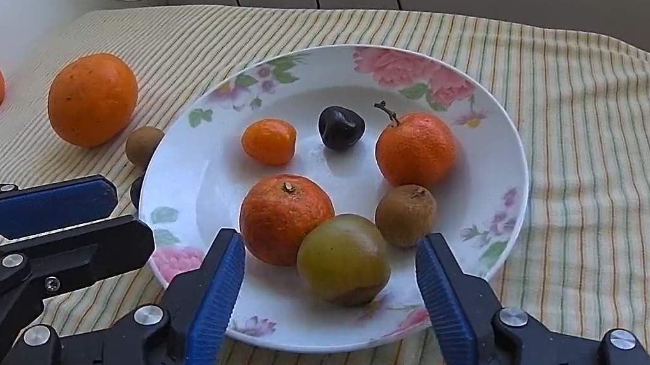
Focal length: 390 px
Question: Would it be accurate to say the dark cherry at pixel (x=340, y=127) is farther from the camera than the yellow-green plum?
Answer: yes

Question: If a robot cleared objects in order of distance from the camera, nearest first, would the yellow-green plum be cleared before the dark cherry at pixel (x=340, y=127)?
Answer: yes

Question: Scanning this photo from bottom to top, which of the dark cherry at pixel (x=340, y=127) or the brown fruit at pixel (x=405, y=216) do you reach last?
Answer: the dark cherry

